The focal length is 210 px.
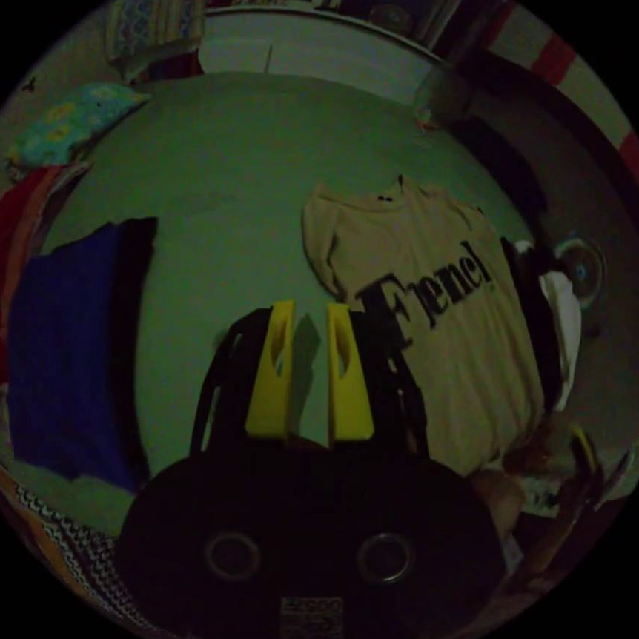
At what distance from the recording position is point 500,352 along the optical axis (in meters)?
0.380

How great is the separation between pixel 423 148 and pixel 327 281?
829 mm

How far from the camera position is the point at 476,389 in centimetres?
33.8

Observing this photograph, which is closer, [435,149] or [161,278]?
[161,278]

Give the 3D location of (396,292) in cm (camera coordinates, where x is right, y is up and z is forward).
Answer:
(13.3, 4.6, 34.2)

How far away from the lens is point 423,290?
0.361 m

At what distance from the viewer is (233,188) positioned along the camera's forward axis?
326 mm

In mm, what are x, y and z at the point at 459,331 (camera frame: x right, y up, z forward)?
(278, -25, 360)

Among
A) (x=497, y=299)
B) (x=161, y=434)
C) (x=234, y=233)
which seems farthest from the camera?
(x=497, y=299)

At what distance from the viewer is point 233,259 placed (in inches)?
11.40

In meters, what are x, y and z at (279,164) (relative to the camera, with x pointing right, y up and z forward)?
(-0.085, 0.332, 0.372)

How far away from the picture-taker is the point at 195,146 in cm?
34.3

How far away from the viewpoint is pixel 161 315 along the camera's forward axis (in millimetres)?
241

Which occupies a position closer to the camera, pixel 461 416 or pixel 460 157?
pixel 461 416

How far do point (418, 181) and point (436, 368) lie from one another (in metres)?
0.520

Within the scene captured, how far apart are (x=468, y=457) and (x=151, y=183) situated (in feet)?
2.804

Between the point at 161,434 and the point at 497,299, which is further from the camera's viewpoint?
the point at 497,299

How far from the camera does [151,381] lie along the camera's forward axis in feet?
0.713

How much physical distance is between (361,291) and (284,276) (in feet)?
0.397

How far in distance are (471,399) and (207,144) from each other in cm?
81.3

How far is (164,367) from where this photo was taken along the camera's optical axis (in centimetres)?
22.8

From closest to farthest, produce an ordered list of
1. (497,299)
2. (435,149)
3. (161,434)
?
1. (161,434)
2. (497,299)
3. (435,149)

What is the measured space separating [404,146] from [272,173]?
569 mm
